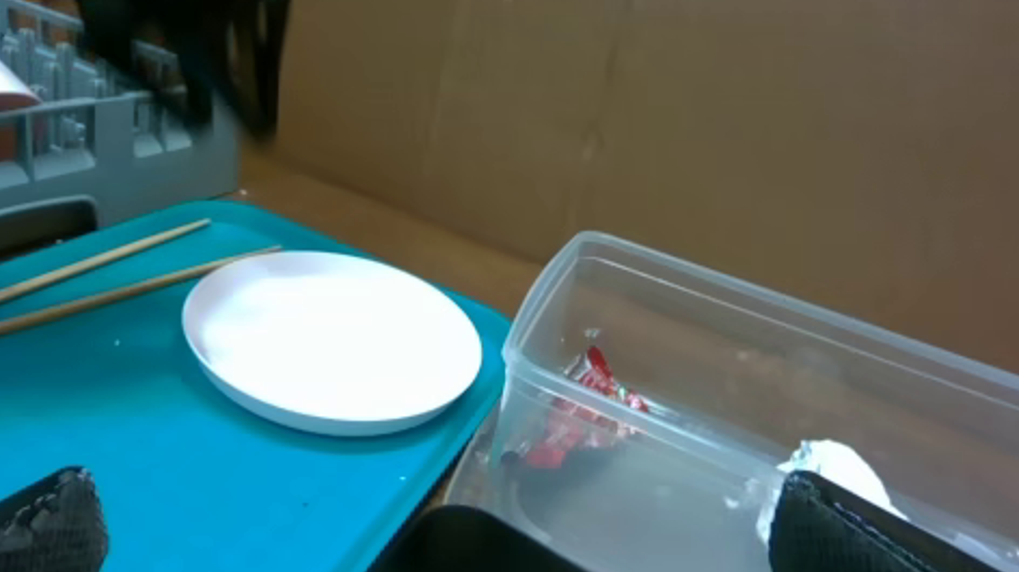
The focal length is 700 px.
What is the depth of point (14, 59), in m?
0.708
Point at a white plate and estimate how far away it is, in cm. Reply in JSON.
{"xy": [337, 346], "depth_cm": 44.6}
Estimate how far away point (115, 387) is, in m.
0.375
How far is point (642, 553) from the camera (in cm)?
30.5
